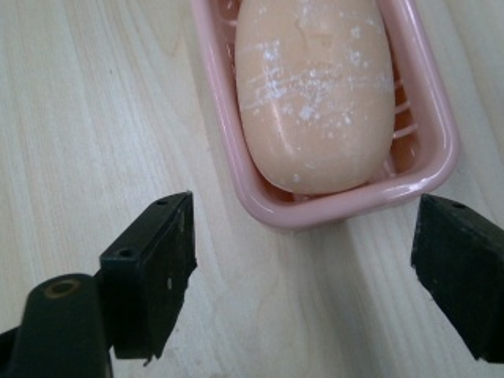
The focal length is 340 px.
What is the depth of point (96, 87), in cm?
17.5
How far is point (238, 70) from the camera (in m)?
0.13
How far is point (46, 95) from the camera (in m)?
0.18
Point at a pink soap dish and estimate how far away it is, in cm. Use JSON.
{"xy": [419, 163], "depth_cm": 13.2}
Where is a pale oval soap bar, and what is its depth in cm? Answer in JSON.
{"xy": [314, 60], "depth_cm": 11.9}
